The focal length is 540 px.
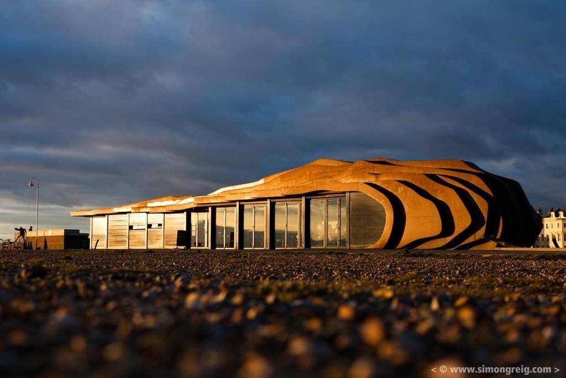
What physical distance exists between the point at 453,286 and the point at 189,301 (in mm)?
6162

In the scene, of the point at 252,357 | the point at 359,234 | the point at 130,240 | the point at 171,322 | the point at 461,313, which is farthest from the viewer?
the point at 130,240

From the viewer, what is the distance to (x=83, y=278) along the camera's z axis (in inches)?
346

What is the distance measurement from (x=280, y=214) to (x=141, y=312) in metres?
42.5

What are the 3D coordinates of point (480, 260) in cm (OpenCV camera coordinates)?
(784, 284, 2162)

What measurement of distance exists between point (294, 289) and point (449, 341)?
13.2 feet

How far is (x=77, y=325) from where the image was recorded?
4051mm

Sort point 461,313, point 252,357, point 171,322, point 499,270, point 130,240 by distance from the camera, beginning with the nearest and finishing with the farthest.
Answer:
point 252,357 → point 171,322 → point 461,313 → point 499,270 → point 130,240

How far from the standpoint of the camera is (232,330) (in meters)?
4.18

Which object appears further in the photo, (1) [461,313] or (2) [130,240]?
(2) [130,240]

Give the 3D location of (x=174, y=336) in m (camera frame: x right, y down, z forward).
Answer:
(-0.76, 1.03, 3.80)

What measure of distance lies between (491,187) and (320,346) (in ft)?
122

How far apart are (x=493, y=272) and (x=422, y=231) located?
914 inches

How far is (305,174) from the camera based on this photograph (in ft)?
156

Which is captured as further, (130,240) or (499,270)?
(130,240)

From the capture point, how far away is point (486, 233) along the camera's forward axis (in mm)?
36281

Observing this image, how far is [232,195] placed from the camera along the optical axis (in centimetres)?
4803

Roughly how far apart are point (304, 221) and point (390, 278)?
32.6 meters

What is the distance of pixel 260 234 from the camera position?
48.6 metres

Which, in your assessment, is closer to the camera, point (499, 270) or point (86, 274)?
point (86, 274)

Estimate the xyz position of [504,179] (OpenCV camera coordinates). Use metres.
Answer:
(18.06, -0.76, 44.22)

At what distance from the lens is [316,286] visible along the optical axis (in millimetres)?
8266

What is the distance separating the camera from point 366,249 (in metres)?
36.5
